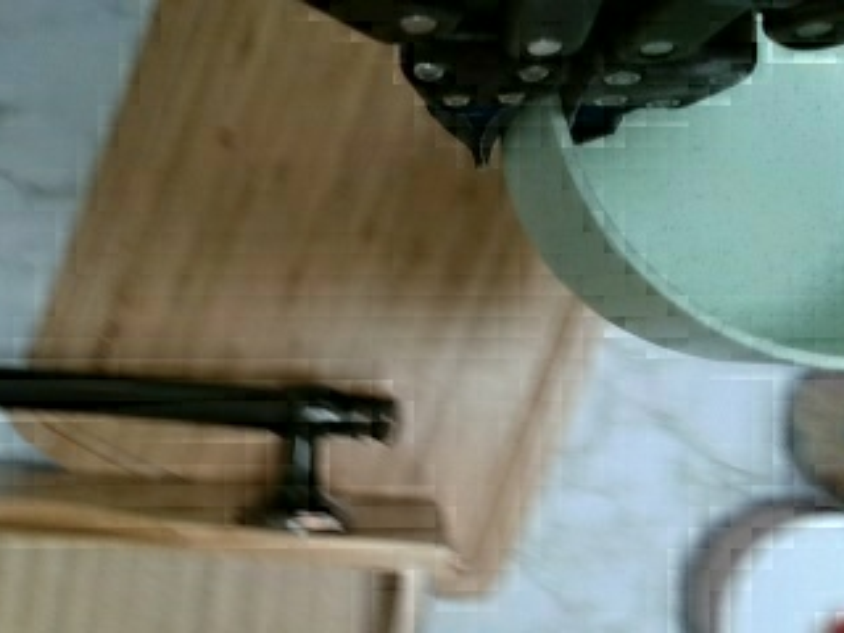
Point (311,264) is 0.02 m above the work surface.
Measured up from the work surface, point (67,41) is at 0.00 m.
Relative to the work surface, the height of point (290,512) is 0.10 m.
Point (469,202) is 0.02 m above the work surface.
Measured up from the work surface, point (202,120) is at 0.02 m.
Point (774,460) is 0.00 m above the work surface.
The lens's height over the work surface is 0.47 m.
